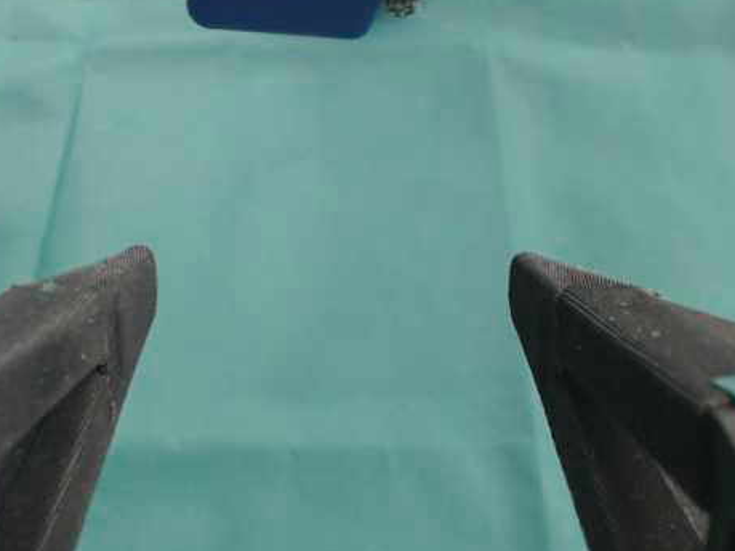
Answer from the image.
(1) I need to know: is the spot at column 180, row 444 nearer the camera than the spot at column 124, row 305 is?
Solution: Nope
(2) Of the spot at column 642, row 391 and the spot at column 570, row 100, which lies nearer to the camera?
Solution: The spot at column 642, row 391
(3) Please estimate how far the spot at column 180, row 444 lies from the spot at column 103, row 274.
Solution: Approx. 308 millimeters
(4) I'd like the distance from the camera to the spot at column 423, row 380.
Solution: Approx. 463 millimeters
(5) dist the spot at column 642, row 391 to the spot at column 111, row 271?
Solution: Approx. 74 millimeters
